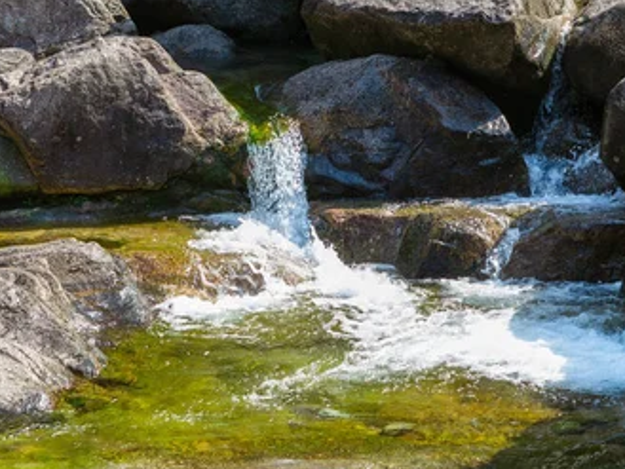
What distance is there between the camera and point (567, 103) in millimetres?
14934

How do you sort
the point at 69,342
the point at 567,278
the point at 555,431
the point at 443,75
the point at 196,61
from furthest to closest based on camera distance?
the point at 196,61 > the point at 443,75 > the point at 567,278 > the point at 69,342 > the point at 555,431

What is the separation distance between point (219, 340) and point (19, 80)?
5.01 metres

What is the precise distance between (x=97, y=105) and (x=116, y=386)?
5.01 m

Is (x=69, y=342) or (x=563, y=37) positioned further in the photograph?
(x=563, y=37)

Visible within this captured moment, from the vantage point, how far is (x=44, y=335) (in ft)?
29.9

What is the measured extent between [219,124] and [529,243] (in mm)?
3762

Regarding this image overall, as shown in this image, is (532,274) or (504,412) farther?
(532,274)

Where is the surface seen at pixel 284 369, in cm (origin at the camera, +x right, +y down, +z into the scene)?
(-20, 96, 929)

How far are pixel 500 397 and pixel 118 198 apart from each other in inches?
240

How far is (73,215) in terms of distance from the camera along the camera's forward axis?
13.2 meters

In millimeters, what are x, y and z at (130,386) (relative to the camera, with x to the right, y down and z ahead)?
(-1252, 1043, 8952)

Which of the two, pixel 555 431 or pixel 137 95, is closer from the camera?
pixel 555 431

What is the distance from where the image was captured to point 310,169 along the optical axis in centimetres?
1422

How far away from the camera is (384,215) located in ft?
42.0

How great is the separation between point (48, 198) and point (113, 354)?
4.11 meters

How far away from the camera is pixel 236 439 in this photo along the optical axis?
25.2 ft

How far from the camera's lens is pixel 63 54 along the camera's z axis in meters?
14.0

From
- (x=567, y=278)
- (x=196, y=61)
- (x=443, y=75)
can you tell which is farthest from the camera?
(x=196, y=61)

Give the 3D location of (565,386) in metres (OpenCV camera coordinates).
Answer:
(1.68, 1.01, 8.73)

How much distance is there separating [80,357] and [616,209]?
18.5 feet

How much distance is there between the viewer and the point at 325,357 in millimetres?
9612

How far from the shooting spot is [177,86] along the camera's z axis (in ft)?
46.2
